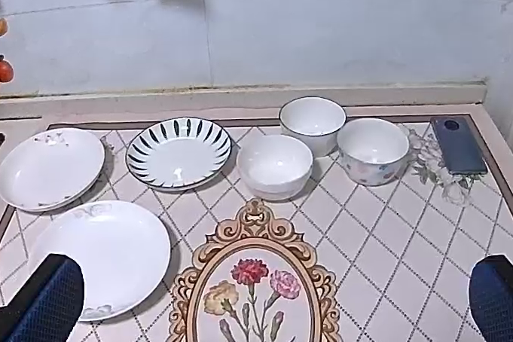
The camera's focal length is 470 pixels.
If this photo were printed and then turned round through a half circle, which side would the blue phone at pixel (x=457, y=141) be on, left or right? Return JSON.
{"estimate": "left"}
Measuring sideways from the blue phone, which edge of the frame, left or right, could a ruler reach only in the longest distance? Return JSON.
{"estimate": "left"}
